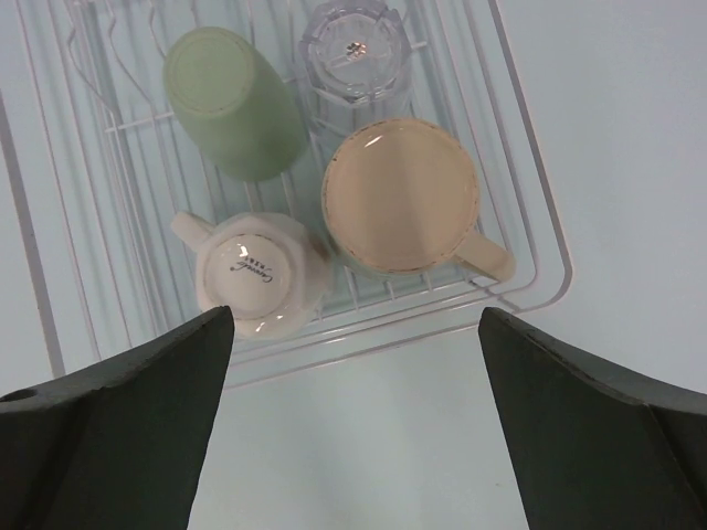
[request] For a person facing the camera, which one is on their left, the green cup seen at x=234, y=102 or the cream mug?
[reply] the cream mug
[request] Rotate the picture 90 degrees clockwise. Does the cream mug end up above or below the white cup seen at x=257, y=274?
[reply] below
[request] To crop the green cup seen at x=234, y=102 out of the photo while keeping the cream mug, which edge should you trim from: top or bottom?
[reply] top
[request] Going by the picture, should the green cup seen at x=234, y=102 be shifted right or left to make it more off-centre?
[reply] left
